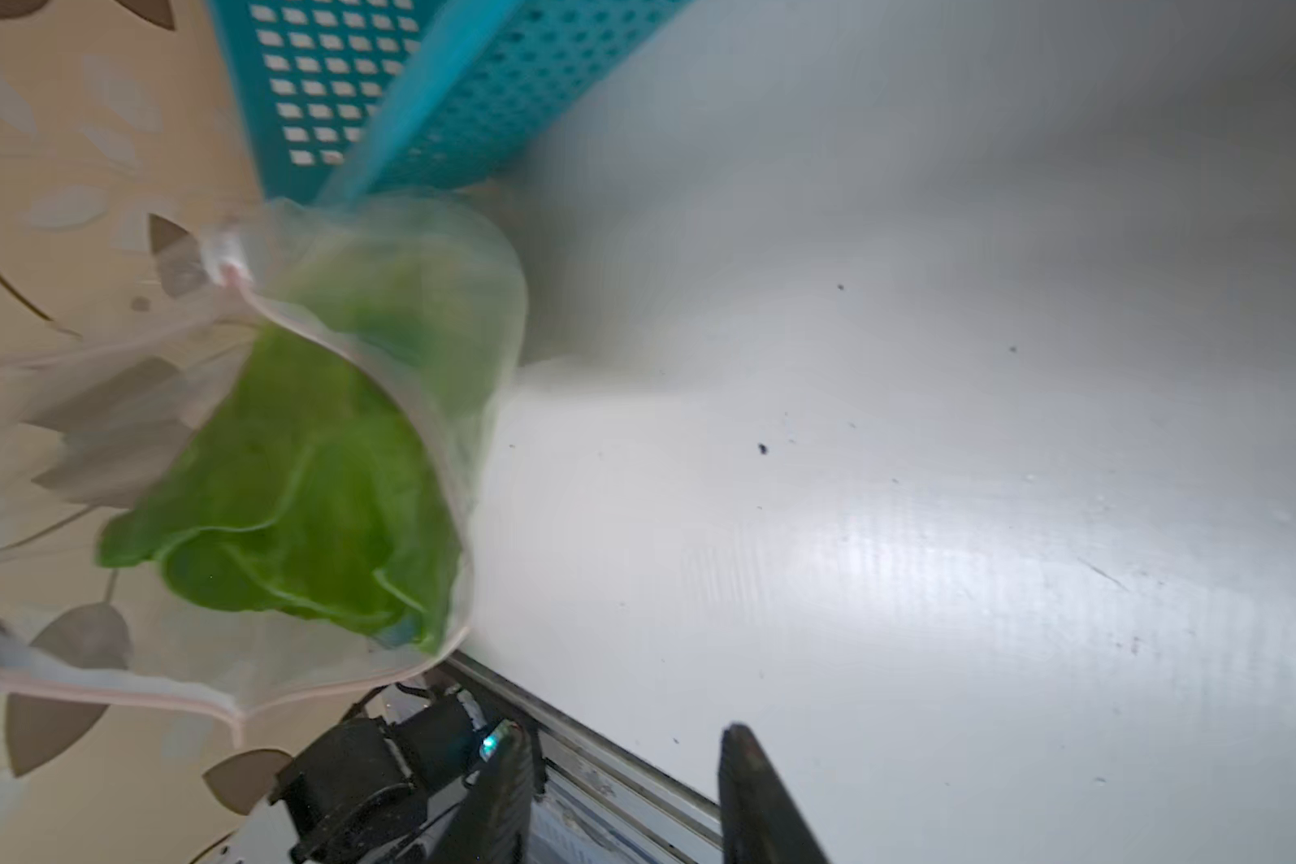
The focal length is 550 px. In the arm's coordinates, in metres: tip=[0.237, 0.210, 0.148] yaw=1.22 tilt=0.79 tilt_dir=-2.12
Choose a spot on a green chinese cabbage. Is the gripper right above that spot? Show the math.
Green chinese cabbage: pixel (305, 499)
Spot straight below the gripper: (905, 516)
Error right in the image ≈ -0.112 m
Error up in the image ≈ 0.016 m
Image right, in the arm's axes = (cos(yaw), sin(yaw)) = (cos(1.22), sin(1.22)) = (0.344, 0.939)
Image up, in the arm's axes = (-sin(yaw), cos(yaw)) = (-0.939, 0.344)
Move = error right × image right + error up × image up = -0.112 × (0.344, 0.939) + 0.016 × (-0.939, 0.344) = (-0.054, -0.100) m
Goal = tip + move = (0.237, 0.210) + (-0.054, -0.100) = (0.183, 0.110) m
Length of the move = √((-0.054)² + (-0.100)²) = 0.114 m
Lined up (within 0.02 m)? 0.114 ≥ 0.02, so no
